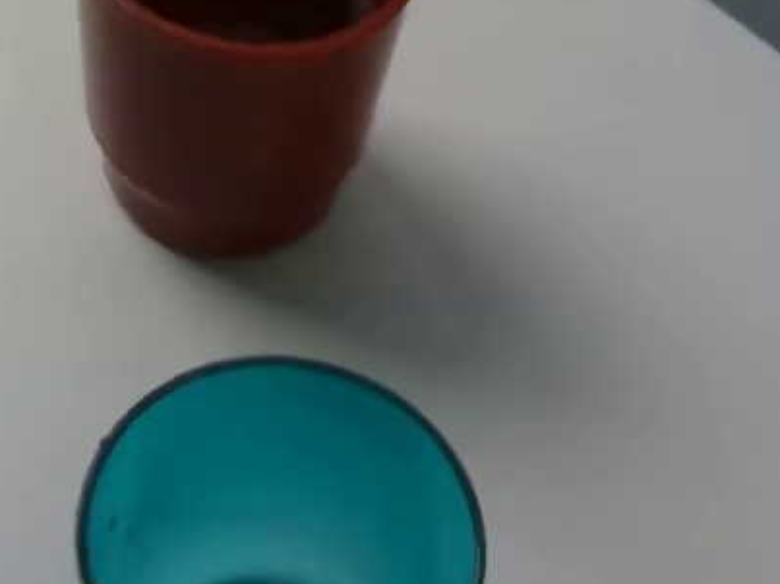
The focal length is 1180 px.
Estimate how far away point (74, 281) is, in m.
0.325
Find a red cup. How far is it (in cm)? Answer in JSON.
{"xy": [246, 74], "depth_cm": 25.8}
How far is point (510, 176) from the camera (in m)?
0.354
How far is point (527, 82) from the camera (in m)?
0.368
